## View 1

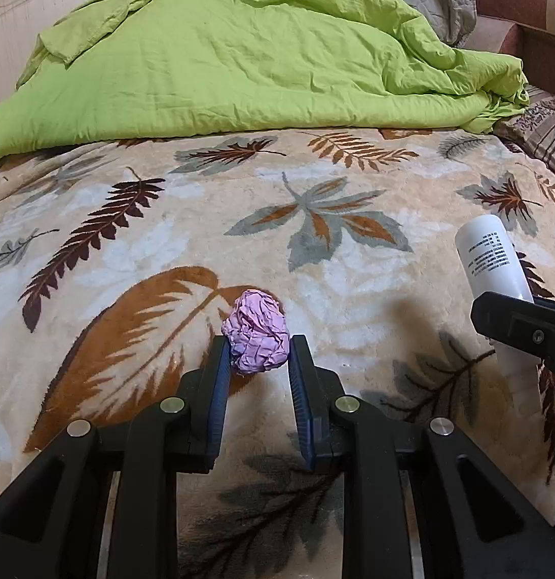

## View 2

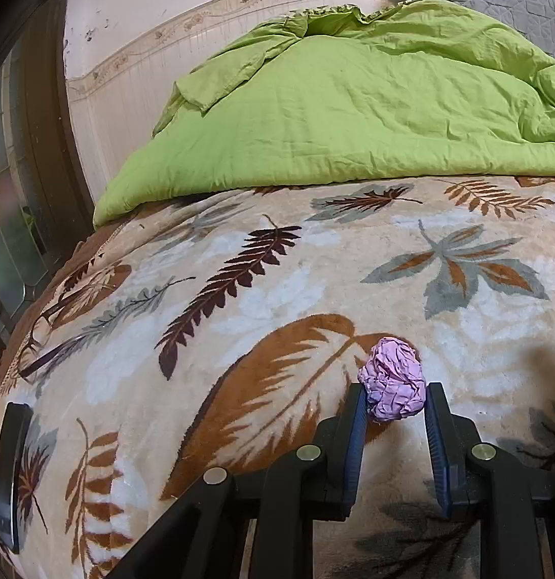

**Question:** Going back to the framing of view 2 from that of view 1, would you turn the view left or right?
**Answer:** Left.

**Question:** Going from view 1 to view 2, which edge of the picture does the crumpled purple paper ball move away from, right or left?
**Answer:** Left.

